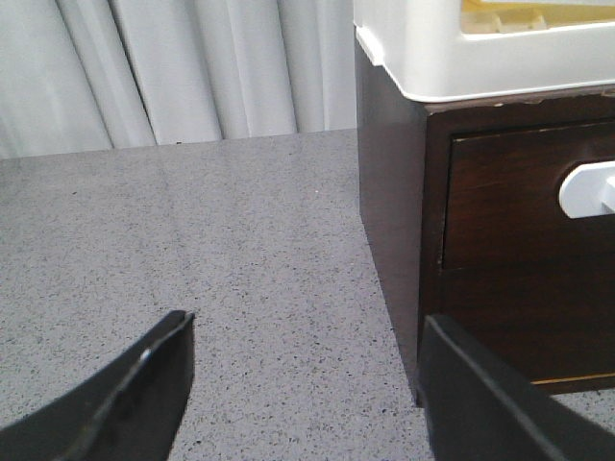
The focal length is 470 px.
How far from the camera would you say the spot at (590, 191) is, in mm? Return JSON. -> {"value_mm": 236}
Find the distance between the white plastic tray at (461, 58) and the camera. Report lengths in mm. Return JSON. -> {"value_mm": 211}
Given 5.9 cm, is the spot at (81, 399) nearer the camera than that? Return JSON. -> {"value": false}
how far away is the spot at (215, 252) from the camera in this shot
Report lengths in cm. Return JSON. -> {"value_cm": 50.2}
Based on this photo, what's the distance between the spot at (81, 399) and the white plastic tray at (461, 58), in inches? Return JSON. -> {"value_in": 7.8}
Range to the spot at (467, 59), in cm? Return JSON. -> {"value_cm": 21.1}
